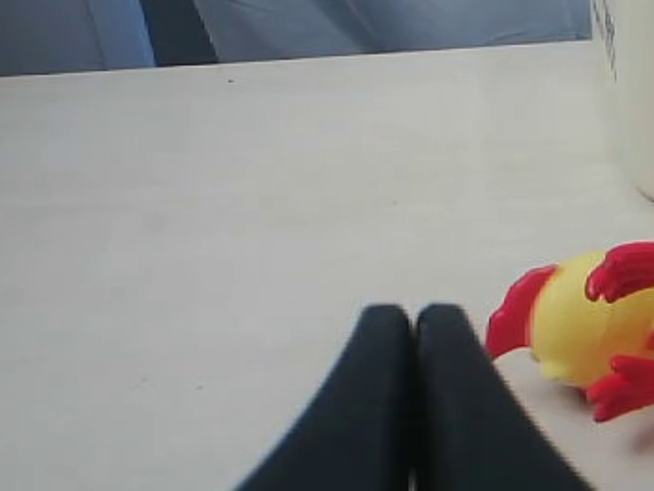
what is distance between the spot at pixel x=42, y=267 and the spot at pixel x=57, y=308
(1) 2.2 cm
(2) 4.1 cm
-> 2
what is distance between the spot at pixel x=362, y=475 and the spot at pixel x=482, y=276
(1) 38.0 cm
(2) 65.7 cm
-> 1
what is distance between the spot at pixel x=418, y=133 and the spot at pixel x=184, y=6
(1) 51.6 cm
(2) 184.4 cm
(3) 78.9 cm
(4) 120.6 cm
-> 1
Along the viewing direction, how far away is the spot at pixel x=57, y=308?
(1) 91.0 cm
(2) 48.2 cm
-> 2
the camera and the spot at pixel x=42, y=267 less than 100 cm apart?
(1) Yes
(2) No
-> 1
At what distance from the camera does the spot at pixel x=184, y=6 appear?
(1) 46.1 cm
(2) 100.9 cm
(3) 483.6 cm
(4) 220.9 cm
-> 2
